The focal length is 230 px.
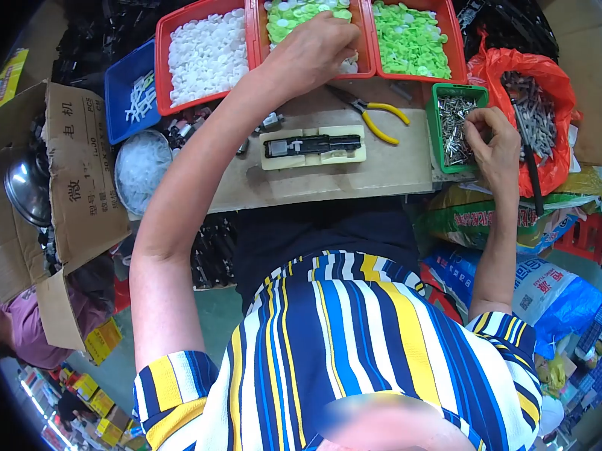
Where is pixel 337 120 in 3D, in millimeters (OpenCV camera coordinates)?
(47, -142, 288)

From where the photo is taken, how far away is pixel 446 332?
175 mm

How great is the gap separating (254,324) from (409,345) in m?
0.164

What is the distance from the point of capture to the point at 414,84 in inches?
10.46

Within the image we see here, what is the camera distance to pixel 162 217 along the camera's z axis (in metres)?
0.193

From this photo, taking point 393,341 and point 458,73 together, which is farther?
point 458,73

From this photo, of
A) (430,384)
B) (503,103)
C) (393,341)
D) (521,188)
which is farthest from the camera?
(521,188)

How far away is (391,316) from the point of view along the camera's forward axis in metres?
0.194

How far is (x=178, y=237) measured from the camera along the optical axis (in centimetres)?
20.6

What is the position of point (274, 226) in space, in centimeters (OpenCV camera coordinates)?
(-5.2, 0.2, 44.4)

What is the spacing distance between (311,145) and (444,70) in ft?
0.754

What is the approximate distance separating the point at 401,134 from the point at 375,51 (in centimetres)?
12.5

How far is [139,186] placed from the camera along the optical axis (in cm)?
30.4

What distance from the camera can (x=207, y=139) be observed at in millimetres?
186

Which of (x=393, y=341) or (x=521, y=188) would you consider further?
(x=521, y=188)

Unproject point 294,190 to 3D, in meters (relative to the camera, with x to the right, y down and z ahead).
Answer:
(-0.009, -0.047, 0.314)

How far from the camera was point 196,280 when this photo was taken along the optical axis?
0.672 metres

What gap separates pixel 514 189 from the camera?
19.2 centimetres

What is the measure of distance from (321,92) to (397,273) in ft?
0.958

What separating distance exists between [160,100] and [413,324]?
1.285 feet

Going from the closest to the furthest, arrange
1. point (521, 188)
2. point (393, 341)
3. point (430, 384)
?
point (430, 384), point (393, 341), point (521, 188)

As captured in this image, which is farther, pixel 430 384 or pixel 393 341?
pixel 393 341

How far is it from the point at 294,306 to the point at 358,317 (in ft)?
0.220
